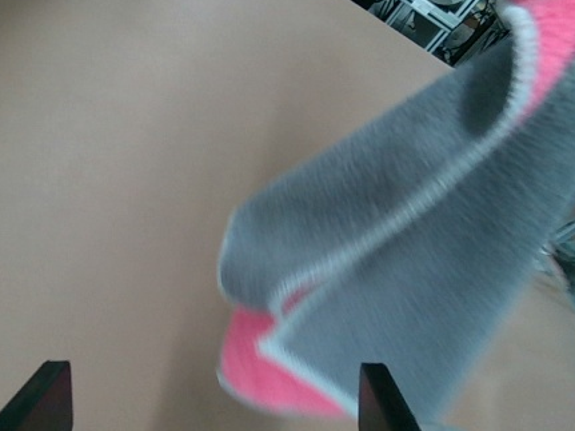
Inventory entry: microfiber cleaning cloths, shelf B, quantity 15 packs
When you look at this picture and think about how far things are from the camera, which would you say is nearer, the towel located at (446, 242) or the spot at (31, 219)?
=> towel located at (446, 242)
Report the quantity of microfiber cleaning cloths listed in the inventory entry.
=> The entry lists 15 packs of microfiber cleaning cloths.
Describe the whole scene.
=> A grey and pink cloth with pale edging hangs or lies in folds across the right side, blurred as if close or moving. Behind it is a plain tan surface, with some cluttered equipment in the top right corner. Two dark gripper fingertips show along the bottom edge.
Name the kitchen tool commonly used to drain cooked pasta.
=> A colander
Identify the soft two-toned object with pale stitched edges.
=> It is a folded piece of cloth, such as a towel or small blanket.
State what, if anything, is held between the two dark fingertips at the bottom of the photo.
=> Nothing can be seen held between the fingertips, though some fabric is close to the right one.
